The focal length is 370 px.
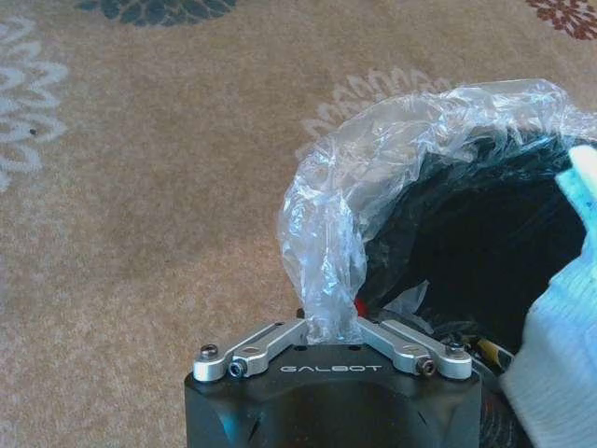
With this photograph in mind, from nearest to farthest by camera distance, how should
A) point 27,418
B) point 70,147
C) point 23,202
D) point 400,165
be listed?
point 400,165 → point 27,418 → point 23,202 → point 70,147

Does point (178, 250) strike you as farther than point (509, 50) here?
No

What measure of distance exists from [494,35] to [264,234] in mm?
692

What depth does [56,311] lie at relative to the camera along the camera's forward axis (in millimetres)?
378

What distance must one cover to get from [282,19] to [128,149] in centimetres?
37.2

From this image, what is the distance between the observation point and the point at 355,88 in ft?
2.008

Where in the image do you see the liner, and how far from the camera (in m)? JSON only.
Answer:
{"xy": [373, 177], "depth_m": 0.178}

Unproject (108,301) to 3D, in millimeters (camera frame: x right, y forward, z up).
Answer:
(-206, 393, -78)

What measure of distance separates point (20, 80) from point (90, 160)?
156 millimetres

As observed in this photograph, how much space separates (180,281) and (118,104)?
0.884 feet

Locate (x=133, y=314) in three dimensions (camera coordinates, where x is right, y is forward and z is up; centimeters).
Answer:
(-17.9, 39.3, -9.1)

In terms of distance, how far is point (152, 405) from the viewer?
14.26 inches

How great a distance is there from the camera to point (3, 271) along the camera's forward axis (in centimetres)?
38.3

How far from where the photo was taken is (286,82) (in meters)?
0.584

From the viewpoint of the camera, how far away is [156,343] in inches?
15.21

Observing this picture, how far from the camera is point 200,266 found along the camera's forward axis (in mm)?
431

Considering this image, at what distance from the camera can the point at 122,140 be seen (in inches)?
18.81

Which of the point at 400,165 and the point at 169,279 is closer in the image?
the point at 400,165

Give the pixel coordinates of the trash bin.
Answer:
(465, 243)
